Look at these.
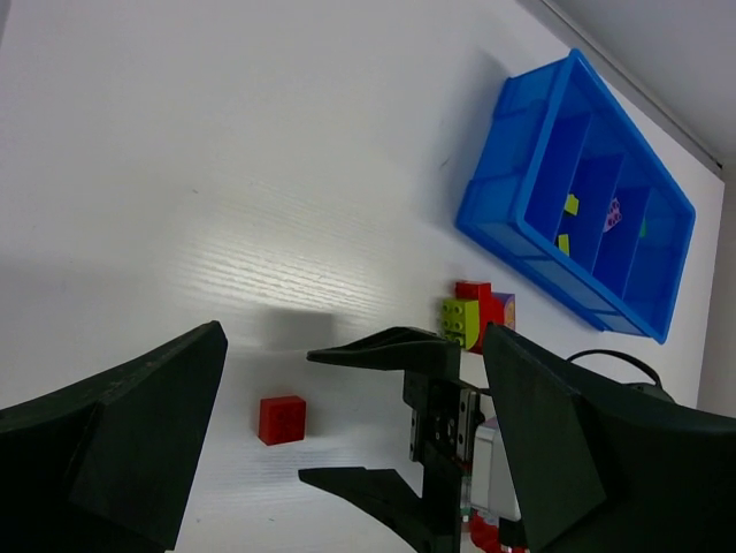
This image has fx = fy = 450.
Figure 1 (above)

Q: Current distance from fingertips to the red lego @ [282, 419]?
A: 225 millimeters
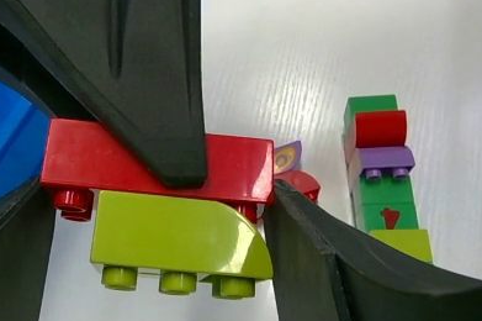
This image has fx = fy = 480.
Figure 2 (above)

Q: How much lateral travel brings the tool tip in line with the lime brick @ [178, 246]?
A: right 5 millimeters
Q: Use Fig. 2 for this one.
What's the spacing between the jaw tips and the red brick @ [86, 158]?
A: 30 millimeters
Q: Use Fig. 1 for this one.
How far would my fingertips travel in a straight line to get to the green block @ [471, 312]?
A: 315 millimeters
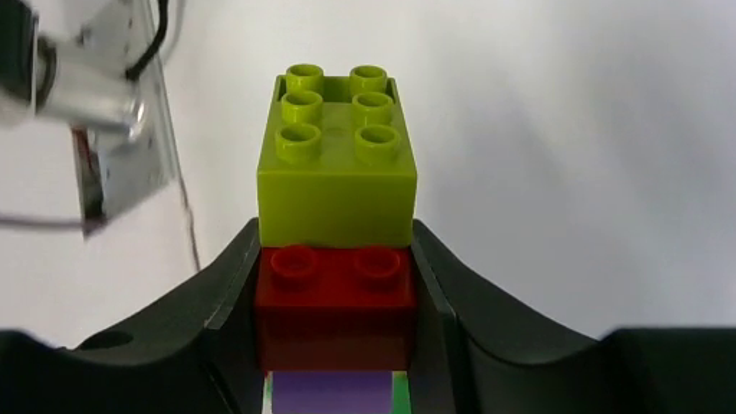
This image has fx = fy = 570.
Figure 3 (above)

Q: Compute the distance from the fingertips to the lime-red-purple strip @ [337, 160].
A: 37 millimeters
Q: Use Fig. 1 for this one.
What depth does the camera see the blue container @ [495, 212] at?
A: 423 millimeters
